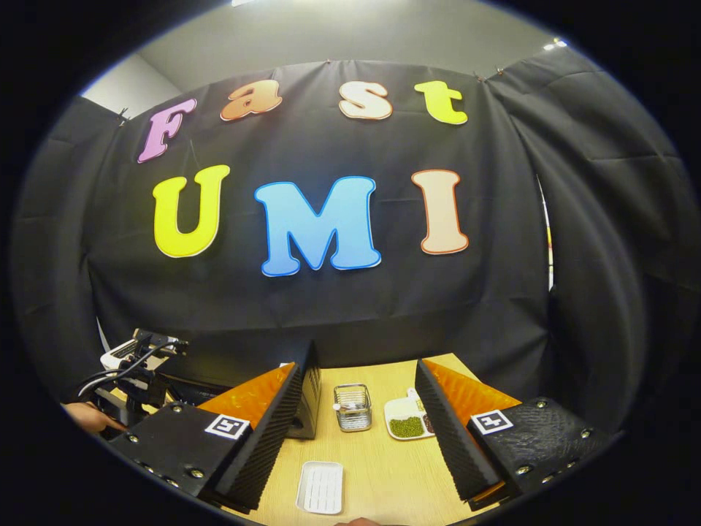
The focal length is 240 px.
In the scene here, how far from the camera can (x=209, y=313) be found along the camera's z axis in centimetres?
61.6

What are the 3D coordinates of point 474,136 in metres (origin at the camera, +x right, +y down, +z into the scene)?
(0.450, -0.528, 0.647)

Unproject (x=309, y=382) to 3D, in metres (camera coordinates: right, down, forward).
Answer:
(-0.086, 0.280, 0.419)

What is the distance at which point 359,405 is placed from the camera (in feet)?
1.43

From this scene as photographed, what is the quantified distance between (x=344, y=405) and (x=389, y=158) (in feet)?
2.52

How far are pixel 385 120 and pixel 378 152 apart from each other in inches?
6.28

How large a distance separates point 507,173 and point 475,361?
2.521 ft

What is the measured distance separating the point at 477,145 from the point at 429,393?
2.896 feet

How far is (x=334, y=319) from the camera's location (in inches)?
25.83

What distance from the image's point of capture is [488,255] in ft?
2.19

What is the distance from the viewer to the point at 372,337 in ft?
2.17

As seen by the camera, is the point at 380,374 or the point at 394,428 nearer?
the point at 394,428

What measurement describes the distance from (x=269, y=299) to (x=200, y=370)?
1.060 feet

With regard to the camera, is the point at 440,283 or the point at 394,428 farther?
the point at 440,283

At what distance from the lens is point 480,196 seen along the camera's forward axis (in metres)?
0.66

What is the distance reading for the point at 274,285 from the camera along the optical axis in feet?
2.11

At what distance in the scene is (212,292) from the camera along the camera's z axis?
2.026ft

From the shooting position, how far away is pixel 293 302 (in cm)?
64.9

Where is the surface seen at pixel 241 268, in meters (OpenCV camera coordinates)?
(-0.319, 0.017, 0.629)

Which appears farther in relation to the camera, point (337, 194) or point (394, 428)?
point (337, 194)

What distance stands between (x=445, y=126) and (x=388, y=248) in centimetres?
55.9
